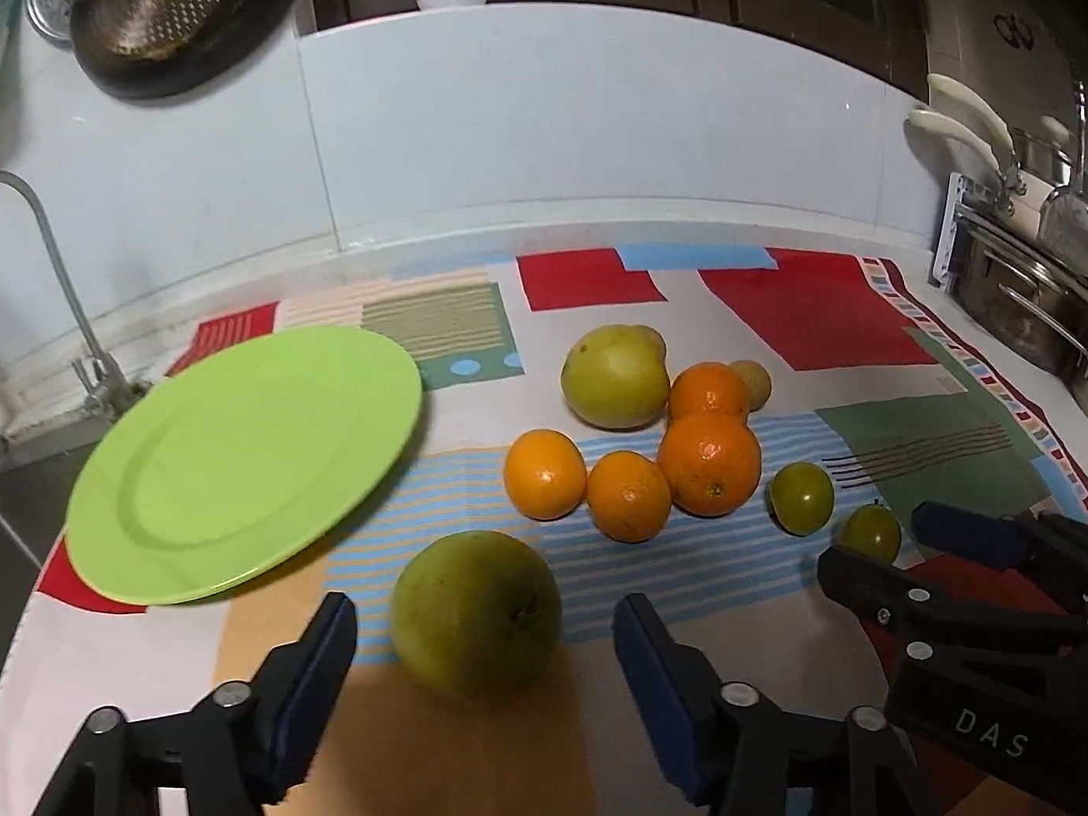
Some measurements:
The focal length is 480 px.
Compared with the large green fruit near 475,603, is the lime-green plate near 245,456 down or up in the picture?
up
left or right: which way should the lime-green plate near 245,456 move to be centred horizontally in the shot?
right
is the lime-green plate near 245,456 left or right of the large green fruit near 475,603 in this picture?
left
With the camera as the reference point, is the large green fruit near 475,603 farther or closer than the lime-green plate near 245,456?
closer
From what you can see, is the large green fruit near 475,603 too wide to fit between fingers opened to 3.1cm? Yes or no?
yes
